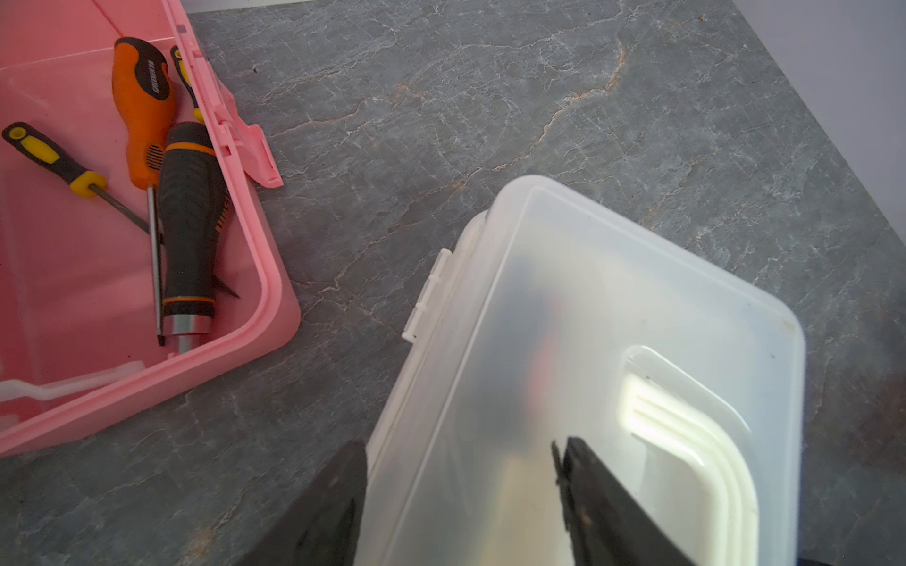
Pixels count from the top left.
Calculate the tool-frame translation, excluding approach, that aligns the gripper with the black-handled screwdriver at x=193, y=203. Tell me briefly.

You'd move 16.1cm to the left and 3.9cm up.

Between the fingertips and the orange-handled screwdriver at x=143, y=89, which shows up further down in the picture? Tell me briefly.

The fingertips are further down in the picture.

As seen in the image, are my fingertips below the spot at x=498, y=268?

Yes.

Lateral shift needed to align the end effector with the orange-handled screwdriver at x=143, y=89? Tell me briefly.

20.9cm to the left, approximately.

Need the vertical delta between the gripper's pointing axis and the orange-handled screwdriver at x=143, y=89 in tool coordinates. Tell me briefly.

Shift 9.8cm up to line up.

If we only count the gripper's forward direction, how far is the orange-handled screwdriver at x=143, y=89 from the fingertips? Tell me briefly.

18.0cm.

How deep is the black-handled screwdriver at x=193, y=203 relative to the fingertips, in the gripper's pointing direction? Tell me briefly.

Roughly 13.0cm ahead of the tips.

